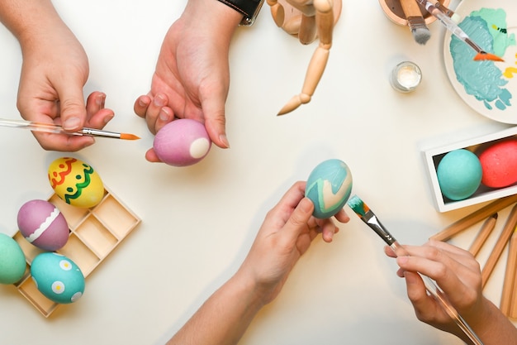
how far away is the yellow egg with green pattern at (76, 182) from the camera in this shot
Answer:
~753 mm
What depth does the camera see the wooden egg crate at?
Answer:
~782 mm
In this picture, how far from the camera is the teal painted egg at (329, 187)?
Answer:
~704 mm
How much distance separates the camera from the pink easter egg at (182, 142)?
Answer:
~729 mm
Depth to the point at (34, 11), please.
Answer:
~759 mm
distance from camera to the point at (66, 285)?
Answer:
~746 mm
